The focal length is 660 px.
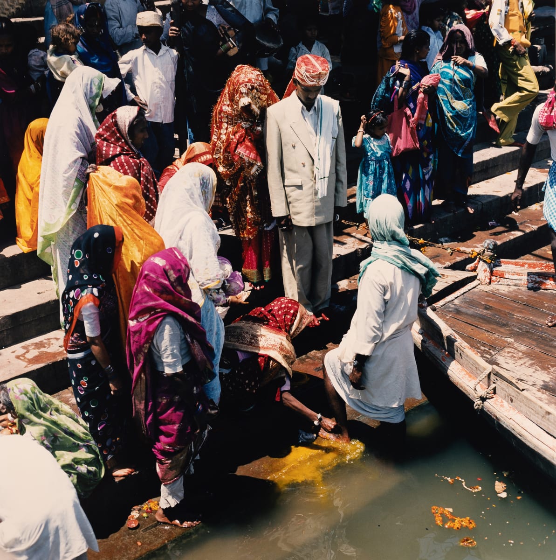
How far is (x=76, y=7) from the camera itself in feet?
22.1

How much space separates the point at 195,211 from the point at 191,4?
10.5 feet

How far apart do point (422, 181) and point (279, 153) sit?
249cm

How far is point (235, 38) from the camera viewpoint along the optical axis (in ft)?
23.6

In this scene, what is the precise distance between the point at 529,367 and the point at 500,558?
1587 millimetres

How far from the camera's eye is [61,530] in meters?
3.20

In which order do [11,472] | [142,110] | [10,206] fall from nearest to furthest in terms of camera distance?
[11,472] < [142,110] < [10,206]

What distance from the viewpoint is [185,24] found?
22.8 feet

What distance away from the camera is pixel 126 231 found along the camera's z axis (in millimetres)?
4645

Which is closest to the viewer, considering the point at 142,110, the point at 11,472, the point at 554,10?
the point at 11,472

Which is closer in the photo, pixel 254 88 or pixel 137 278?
pixel 137 278

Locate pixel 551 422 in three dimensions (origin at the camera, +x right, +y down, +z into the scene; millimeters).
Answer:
(1853, 964, 4488)

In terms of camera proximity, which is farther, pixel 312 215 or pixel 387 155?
pixel 387 155

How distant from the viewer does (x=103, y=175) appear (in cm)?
488

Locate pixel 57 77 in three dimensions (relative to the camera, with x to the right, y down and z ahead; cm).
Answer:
(-202, -185, 607)

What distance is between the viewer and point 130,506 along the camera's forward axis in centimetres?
467

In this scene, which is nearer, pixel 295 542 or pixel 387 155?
pixel 295 542

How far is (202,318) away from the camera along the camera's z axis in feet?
15.0

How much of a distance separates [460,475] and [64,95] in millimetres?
4321

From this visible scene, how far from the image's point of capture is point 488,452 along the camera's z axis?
5.29 metres

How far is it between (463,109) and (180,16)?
3.44 meters

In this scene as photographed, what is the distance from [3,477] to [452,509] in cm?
311

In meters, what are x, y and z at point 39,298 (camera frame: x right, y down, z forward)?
(-2.07, 0.16, 5.76)
